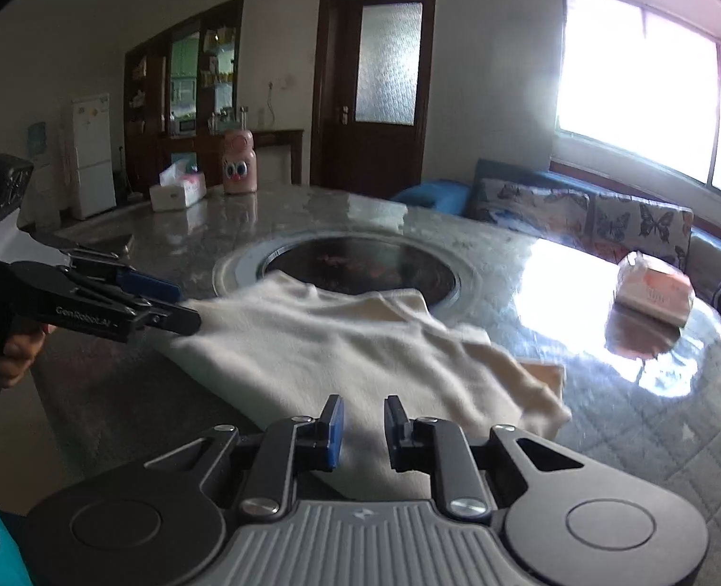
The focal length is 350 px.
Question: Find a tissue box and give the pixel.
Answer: (x=179, y=191)

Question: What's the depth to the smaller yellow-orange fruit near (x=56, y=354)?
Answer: I can't find the smaller yellow-orange fruit in this picture.

